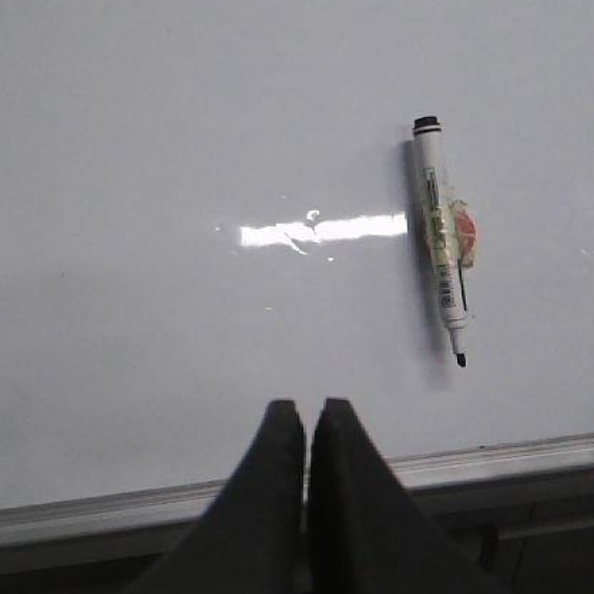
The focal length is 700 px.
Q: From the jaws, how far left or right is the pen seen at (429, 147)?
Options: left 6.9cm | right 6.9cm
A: right 6.9cm
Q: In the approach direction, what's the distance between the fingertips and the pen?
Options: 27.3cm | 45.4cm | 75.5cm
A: 27.3cm
